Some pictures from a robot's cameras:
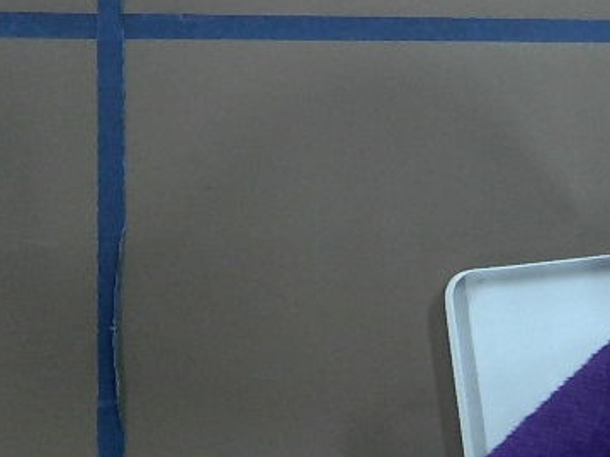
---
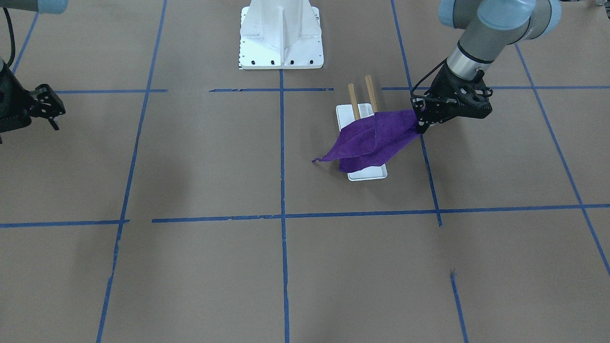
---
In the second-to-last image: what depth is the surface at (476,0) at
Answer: approx. 0.316 metres
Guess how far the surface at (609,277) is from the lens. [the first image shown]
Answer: approx. 0.310 metres
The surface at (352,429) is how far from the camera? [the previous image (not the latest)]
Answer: approx. 0.295 metres
